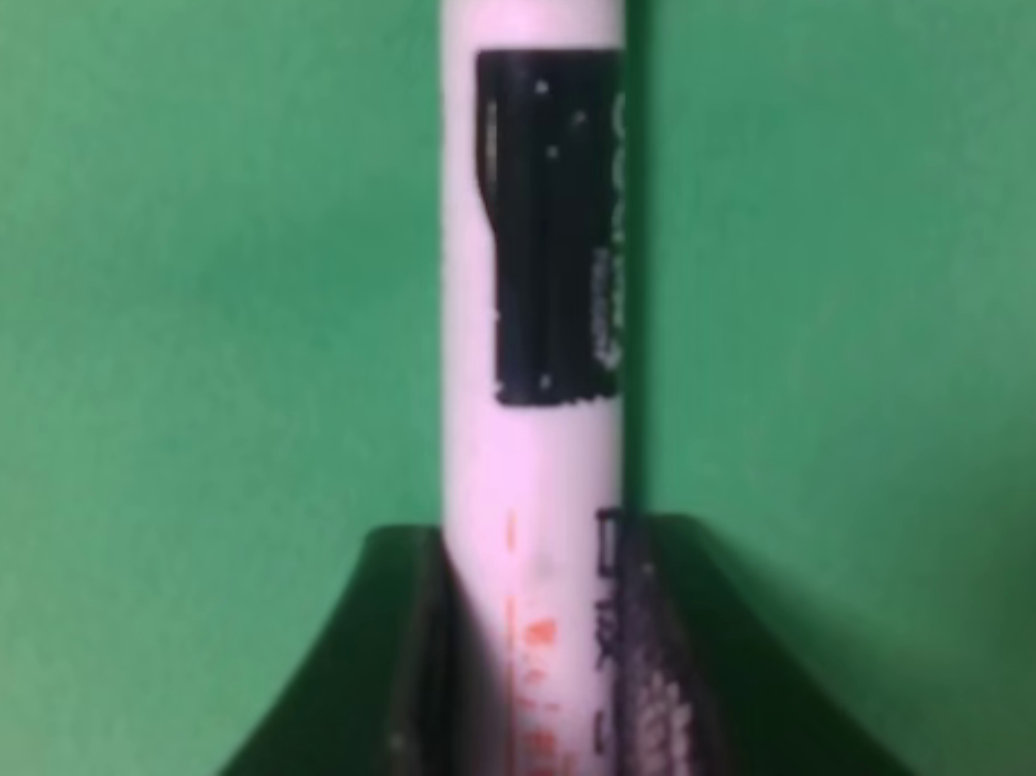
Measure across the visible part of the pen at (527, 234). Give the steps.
Real span ≈ 1.4 cm
Opposite edges: (444, 235), (624, 234)
Apparent span = √((624 - 444)² + (235 - 234)²) = 180 px
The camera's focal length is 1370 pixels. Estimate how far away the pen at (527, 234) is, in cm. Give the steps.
Depth = focal length · real span / apparent span = 1370 · 1.4 / 180 = 10.7 cm
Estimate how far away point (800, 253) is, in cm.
12.3
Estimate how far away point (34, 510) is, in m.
0.122
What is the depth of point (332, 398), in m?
0.123
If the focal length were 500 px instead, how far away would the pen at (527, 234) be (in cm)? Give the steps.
Depth = focal length · real span / apparent span = 500 · 1.4 / 180 = 3.9 cm
